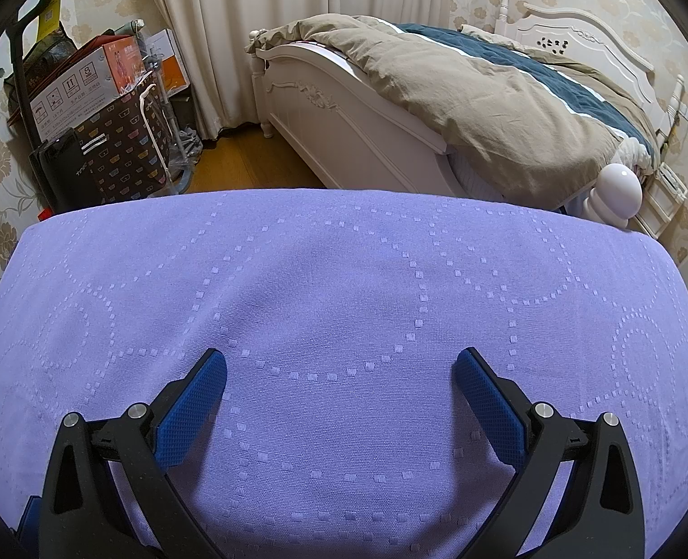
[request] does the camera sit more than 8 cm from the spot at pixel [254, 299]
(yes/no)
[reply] Yes
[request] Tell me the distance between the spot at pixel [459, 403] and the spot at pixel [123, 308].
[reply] approx 17.9 cm
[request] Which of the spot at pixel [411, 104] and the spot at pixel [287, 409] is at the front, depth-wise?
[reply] The spot at pixel [287, 409] is the nearer one.
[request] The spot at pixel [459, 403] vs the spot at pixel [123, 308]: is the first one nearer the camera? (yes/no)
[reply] Yes
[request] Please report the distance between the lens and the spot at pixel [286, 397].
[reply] It's roughly 10.3 cm from the lens.
